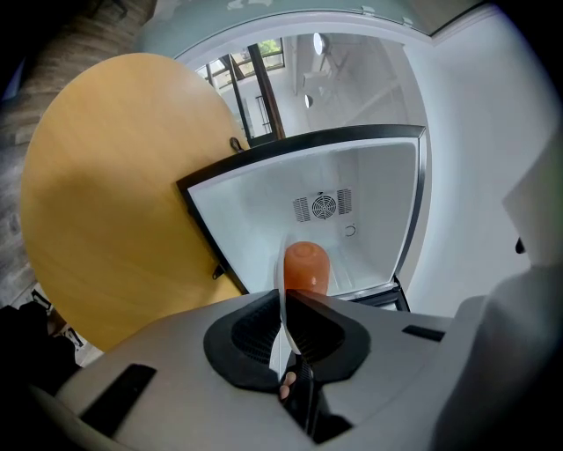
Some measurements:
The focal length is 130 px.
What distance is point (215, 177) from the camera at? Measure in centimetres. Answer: 19.8 centimetres
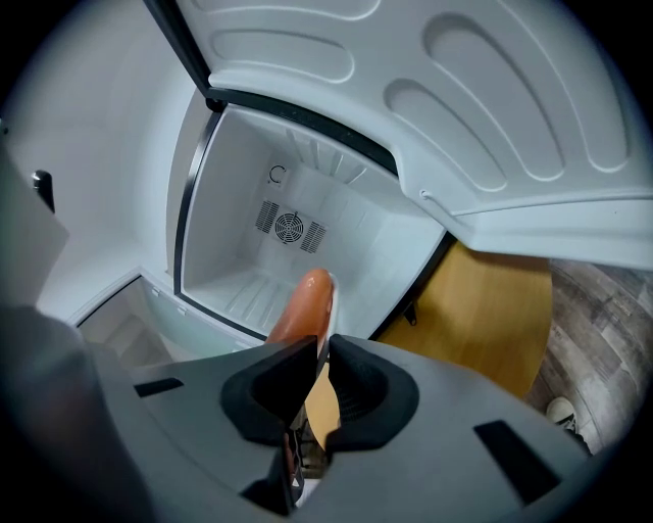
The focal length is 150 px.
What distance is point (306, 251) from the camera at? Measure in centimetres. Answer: 46.8 centimetres
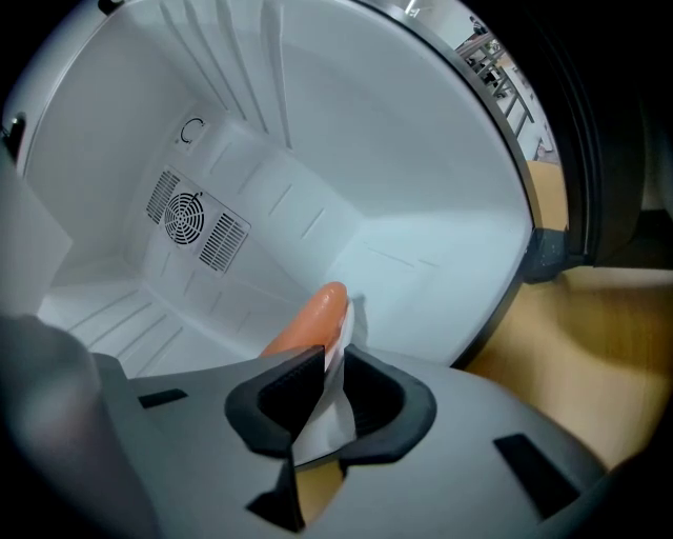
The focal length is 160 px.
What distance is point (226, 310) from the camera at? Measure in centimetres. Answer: 25.4 centimetres
